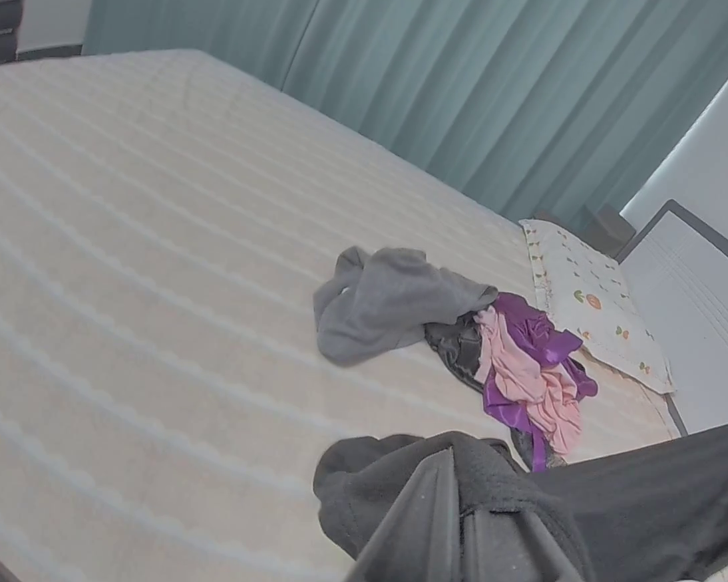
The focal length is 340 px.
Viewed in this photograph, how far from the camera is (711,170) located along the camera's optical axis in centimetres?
79.9

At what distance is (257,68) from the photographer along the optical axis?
4.937 ft

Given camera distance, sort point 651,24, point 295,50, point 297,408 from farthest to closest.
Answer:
point 295,50
point 651,24
point 297,408

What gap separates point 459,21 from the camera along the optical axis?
1.141 metres

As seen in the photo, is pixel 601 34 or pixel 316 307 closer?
pixel 316 307

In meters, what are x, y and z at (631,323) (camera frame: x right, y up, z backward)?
(0.677, -0.090, -0.703)

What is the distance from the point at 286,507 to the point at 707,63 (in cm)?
201.3

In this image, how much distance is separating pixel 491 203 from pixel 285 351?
137.9 centimetres

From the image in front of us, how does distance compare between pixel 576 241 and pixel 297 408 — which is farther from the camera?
pixel 576 241

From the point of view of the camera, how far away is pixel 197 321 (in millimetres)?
416

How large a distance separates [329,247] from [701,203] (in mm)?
1261

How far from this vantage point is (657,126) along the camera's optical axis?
1.069 m

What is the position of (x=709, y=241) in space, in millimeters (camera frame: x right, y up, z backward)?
(1045, 158, -706)

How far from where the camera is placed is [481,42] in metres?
1.161

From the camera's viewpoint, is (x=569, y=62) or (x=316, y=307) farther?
(x=569, y=62)

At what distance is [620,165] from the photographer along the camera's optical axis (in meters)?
1.241

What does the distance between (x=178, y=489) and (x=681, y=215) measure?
148.7 centimetres

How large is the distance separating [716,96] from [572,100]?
0.719 m

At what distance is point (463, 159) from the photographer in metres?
1.450

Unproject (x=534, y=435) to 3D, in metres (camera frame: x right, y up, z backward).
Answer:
(0.245, -0.223, -0.450)

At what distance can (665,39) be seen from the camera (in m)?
0.858

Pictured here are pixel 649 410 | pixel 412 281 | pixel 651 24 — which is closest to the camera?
pixel 412 281

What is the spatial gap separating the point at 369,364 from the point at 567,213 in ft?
4.899
